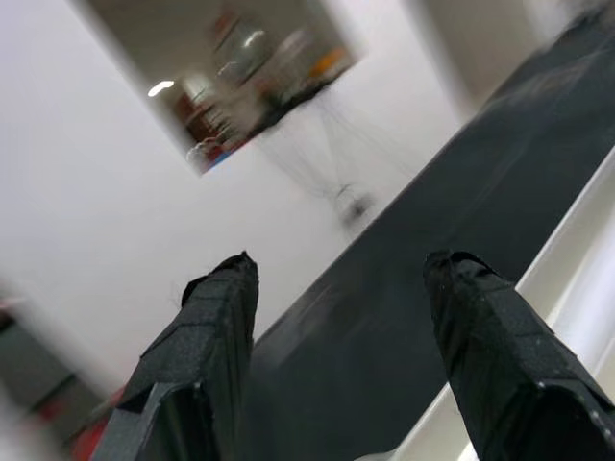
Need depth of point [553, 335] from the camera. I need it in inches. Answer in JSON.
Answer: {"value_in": 2.6}
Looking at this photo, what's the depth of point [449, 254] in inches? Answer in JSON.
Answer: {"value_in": 3.9}
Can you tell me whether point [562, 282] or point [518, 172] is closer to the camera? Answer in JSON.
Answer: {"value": "point [562, 282]"}
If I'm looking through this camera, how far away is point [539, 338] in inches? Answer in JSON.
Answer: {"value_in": 2.6}
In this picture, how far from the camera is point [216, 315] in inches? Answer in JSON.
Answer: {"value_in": 2.8}
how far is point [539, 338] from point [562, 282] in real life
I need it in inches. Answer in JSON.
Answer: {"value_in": 7.1}
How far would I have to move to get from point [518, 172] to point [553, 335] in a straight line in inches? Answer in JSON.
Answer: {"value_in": 14.3}
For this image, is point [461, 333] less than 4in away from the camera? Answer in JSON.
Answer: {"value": true}
